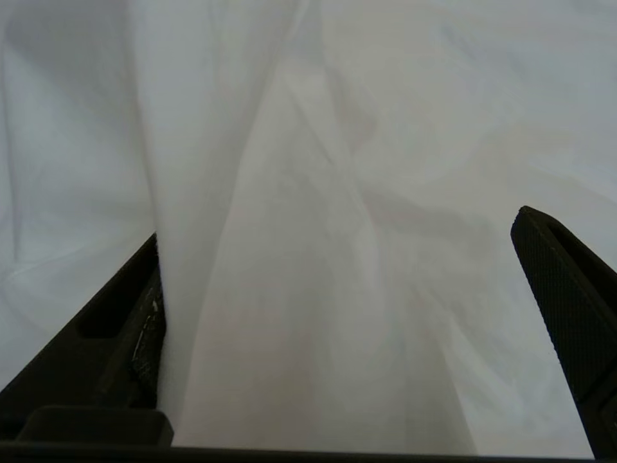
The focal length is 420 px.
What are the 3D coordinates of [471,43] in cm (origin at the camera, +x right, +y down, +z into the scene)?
(10.9, -12.5, 27.6)

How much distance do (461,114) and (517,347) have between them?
5.32 inches

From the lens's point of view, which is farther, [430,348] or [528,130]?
[528,130]

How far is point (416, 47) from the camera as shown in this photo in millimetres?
276

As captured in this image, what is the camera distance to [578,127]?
23.3 cm

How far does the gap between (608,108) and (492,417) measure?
193 millimetres

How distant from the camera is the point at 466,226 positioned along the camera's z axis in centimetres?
20.0

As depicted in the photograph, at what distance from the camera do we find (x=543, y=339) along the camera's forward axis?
0.586 ft

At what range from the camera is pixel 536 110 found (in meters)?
0.241

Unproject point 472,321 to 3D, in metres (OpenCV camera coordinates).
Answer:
(0.074, 0.040, 0.185)

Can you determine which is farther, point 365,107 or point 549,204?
point 365,107

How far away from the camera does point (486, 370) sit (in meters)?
0.178

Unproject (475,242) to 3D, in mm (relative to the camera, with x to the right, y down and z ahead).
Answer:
(80, 5, 196)

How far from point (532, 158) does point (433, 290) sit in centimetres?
9.6

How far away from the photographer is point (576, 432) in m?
0.164

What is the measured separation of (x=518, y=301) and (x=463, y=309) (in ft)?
0.081

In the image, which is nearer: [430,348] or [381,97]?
[430,348]

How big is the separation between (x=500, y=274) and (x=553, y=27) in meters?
0.201

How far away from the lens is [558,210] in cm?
20.3

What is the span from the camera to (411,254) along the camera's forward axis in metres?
0.203

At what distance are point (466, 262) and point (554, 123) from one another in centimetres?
10.9
